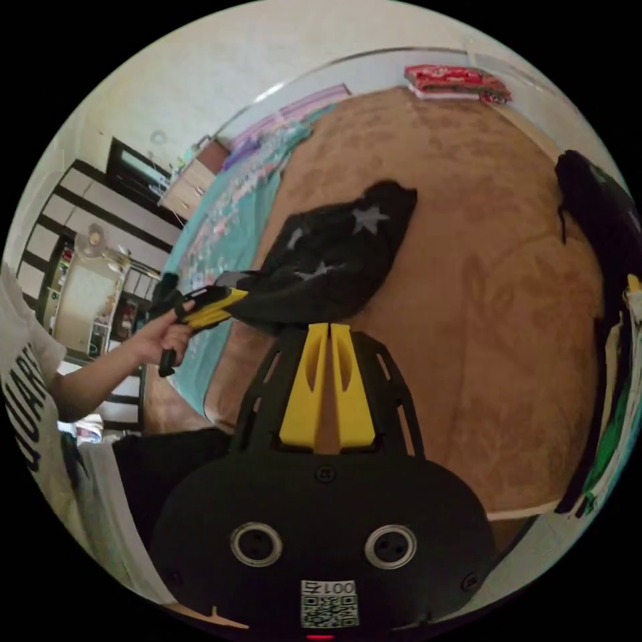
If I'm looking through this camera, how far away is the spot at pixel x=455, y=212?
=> About 320 millimeters.
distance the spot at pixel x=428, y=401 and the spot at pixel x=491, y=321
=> About 180 millimeters.
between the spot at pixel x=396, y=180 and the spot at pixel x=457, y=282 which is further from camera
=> The spot at pixel x=396, y=180.
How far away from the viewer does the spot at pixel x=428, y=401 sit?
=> About 271 millimeters.
